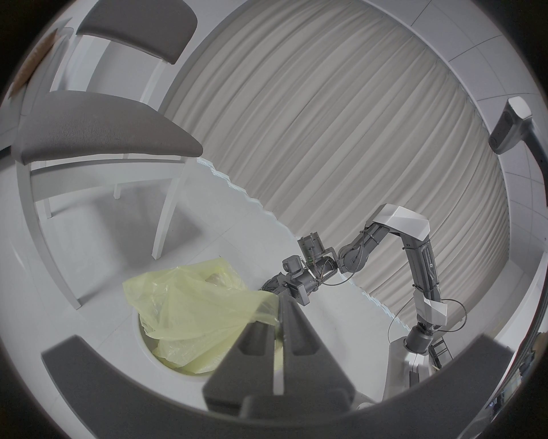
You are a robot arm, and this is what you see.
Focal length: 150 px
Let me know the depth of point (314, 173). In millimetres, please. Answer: 1211 mm
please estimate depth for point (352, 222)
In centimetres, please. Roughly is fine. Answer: 125 cm
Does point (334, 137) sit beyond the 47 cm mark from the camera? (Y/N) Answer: Y
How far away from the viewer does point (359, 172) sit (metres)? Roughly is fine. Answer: 1.12 m
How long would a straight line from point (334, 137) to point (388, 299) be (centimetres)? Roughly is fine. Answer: 195 cm
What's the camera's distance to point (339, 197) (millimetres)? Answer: 1221 mm
